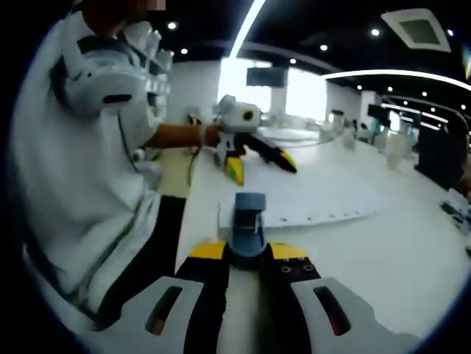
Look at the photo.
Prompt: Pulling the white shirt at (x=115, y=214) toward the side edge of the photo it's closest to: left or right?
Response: Left

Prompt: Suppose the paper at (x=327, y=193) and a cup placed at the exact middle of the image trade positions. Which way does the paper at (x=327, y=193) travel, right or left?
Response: Left

